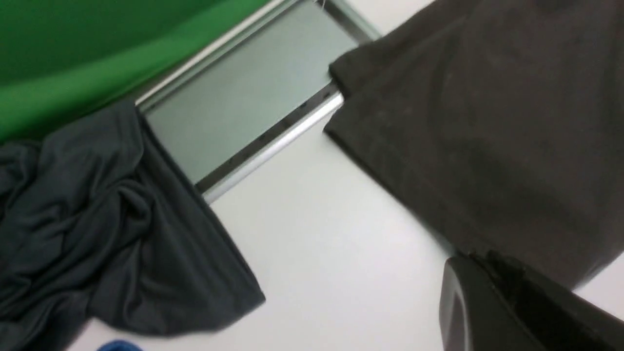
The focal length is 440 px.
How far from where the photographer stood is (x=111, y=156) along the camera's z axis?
1.048 feet

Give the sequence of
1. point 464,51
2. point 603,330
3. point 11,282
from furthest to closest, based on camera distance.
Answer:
point 464,51, point 11,282, point 603,330

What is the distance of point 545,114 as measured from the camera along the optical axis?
1.114ft

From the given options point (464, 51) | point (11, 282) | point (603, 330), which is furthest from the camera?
point (464, 51)

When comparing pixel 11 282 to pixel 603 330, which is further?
pixel 11 282

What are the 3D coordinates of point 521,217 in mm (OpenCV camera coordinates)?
(148, 26, 315)

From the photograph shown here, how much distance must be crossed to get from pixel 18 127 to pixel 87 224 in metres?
0.10

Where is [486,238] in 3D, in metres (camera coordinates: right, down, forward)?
(0.122, 0.041, 0.314)

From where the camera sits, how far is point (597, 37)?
13.49 inches

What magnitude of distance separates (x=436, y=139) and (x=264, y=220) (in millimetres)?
147

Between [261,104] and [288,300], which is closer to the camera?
[288,300]

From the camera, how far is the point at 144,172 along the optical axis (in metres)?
0.35

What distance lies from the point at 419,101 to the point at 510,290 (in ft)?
0.88

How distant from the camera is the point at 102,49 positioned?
0.34 meters

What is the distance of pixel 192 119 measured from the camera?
375mm

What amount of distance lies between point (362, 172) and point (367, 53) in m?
0.11

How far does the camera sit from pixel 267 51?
1.278ft

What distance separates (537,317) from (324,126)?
10.93 inches

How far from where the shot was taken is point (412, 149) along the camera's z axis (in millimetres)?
340

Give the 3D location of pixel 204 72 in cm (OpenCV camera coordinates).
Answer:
(-9.6, -9.6, 39.0)

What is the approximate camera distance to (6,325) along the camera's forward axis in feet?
0.94

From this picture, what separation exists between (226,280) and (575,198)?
0.847 feet
